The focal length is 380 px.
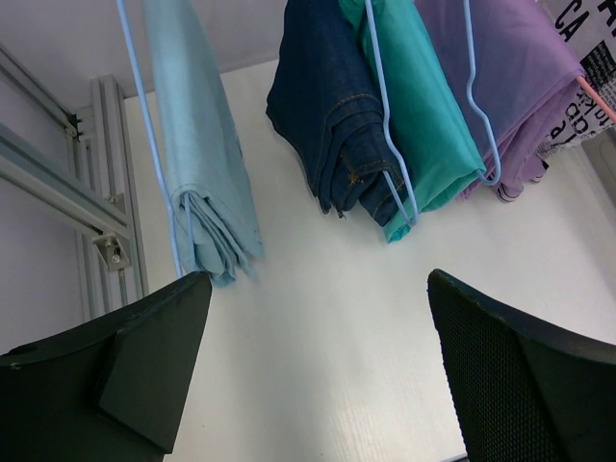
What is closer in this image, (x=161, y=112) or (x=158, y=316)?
(x=158, y=316)

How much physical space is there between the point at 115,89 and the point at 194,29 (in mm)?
375

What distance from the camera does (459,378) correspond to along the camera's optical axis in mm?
116

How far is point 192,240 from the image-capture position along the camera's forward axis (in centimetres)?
33.4

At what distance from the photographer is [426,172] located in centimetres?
36.2

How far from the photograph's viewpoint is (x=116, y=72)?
0.657 metres

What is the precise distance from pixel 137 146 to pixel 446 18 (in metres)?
0.524

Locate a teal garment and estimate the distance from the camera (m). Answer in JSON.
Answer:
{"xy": [423, 125], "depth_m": 0.347}

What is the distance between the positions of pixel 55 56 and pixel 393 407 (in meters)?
0.744

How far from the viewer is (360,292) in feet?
1.819

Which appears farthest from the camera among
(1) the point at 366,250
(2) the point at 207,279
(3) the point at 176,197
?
(1) the point at 366,250

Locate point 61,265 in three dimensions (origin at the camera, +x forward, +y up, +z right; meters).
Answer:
(0.550, -0.050, -0.372)

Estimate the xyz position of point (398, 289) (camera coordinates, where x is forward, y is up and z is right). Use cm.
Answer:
(55.3, -8.5, 12.7)

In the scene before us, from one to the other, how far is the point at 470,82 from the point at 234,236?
0.270 meters

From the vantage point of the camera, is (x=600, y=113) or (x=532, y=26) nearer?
(x=532, y=26)

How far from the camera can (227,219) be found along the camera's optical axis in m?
0.350

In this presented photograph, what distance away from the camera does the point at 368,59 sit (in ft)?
1.262

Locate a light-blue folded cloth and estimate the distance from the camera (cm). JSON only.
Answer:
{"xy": [201, 164], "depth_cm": 30.3}

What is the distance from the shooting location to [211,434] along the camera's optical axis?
0.498 meters
